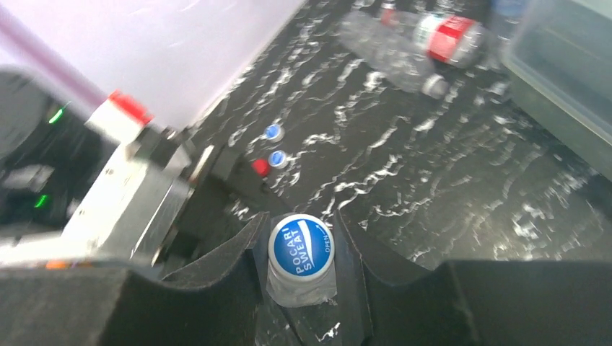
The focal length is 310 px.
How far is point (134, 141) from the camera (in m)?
0.139
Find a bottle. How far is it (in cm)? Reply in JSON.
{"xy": [387, 50], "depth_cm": 47.4}
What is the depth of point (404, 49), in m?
0.466
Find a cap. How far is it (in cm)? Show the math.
Position in the image: (300, 245)
Edge pixels: (301, 214), (301, 282)
Size in pixels = 282 − 214 = 68 px
True size ≈ 2.8 cm
Distance from the camera = focal length × true size ÷ size in pixels = 310 × 2.8 ÷ 68 = 12.8 cm
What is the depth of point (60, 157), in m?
0.176
